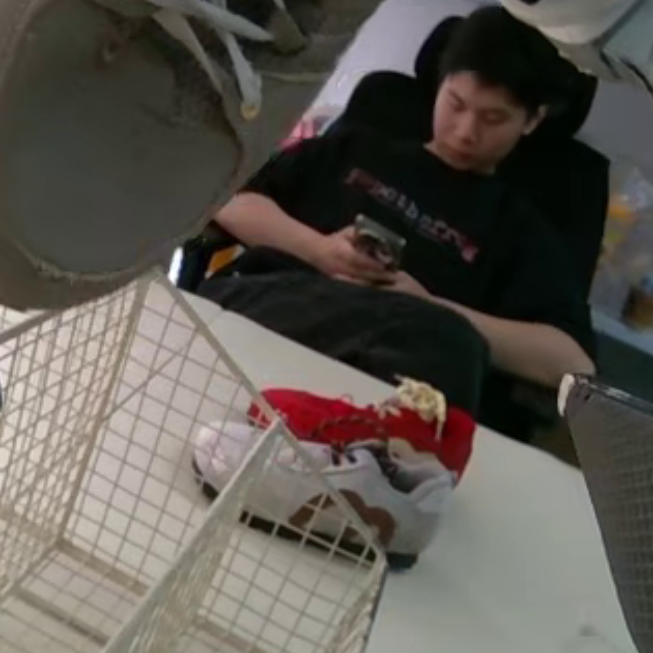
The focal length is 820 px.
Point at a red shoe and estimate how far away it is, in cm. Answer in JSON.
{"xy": [417, 421], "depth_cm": 58.5}
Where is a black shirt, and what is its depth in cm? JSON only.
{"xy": [448, 208], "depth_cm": 125.1}
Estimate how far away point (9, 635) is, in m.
0.373
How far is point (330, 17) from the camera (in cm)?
20.5
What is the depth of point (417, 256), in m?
1.244
